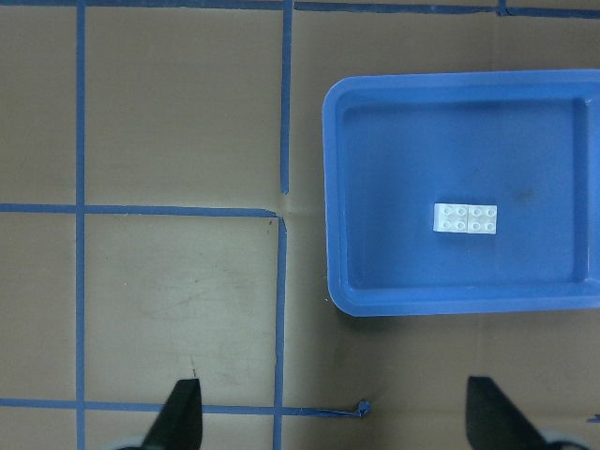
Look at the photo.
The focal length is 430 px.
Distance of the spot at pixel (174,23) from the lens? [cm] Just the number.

50.5

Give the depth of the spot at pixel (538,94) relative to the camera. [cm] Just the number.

49.6

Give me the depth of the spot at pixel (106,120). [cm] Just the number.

51.2

